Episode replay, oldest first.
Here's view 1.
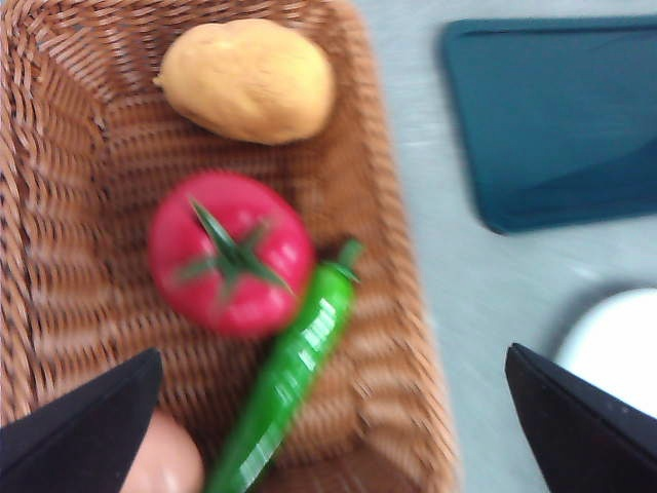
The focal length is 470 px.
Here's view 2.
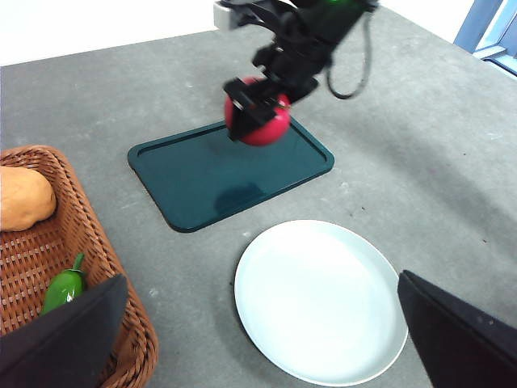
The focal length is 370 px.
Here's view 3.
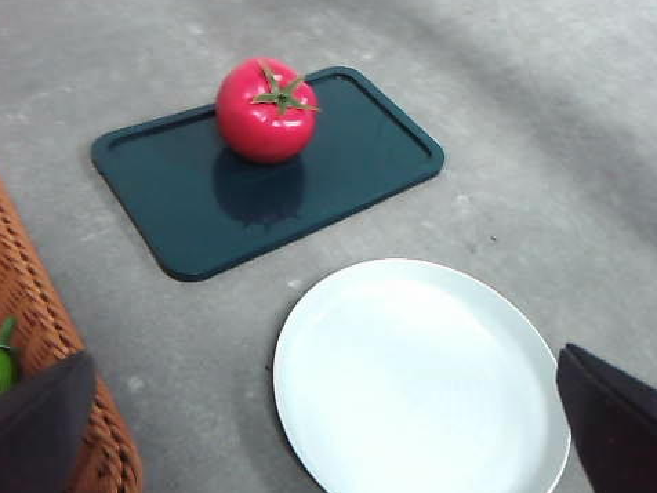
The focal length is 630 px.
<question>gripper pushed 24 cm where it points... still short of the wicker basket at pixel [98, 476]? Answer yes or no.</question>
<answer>no</answer>
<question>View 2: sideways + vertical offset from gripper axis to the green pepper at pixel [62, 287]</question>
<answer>17.7 cm to the left; 11.8 cm down</answer>
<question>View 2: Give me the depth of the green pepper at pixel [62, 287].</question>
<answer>32.3 cm</answer>
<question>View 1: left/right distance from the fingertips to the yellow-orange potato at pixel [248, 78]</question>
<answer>4.6 cm to the left</answer>
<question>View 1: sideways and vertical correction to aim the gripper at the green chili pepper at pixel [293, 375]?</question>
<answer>2.4 cm to the left; 7.8 cm down</answer>
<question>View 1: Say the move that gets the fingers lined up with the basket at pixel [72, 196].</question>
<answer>14.2 cm to the left; 0.8 cm up</answer>
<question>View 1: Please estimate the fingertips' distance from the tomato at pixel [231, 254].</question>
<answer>10.8 cm</answer>
